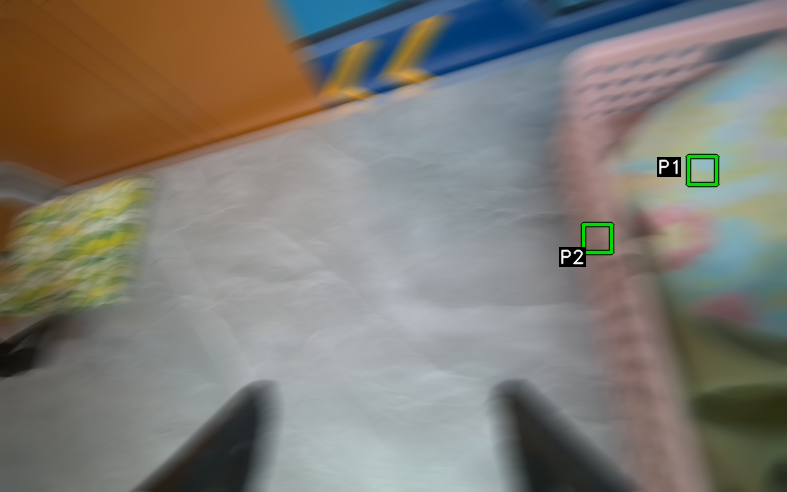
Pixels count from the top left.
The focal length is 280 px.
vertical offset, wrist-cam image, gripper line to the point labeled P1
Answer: 4.3 centimetres up
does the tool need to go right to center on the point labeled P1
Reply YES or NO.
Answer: YES
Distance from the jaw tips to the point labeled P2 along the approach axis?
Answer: Approx. 11.7 centimetres
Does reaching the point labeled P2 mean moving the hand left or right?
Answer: Right
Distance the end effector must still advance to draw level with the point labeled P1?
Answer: Approx. 11.9 centimetres
